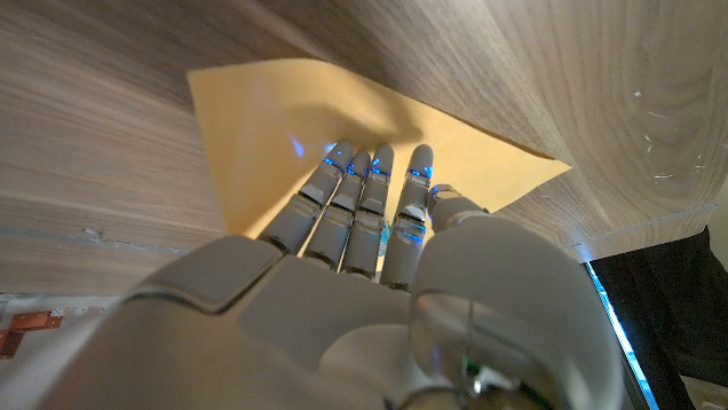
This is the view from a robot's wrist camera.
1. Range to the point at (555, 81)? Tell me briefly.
Around 13.0 centimeters.
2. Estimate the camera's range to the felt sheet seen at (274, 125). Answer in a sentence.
I'd say 13.2 centimeters.
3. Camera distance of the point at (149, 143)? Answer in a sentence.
The depth is 13.2 centimeters.
